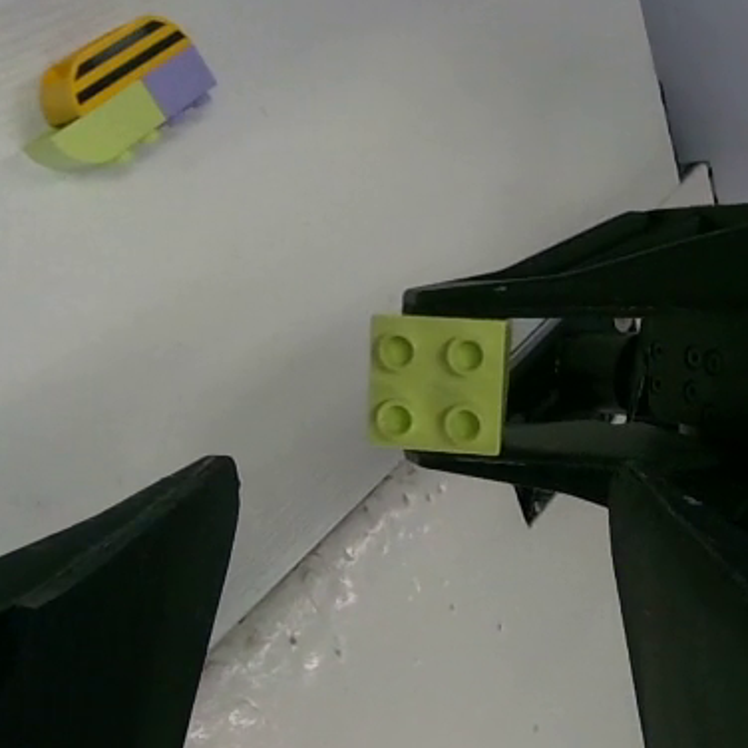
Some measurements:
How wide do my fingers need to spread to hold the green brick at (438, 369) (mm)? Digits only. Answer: 31
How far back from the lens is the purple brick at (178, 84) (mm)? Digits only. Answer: 331
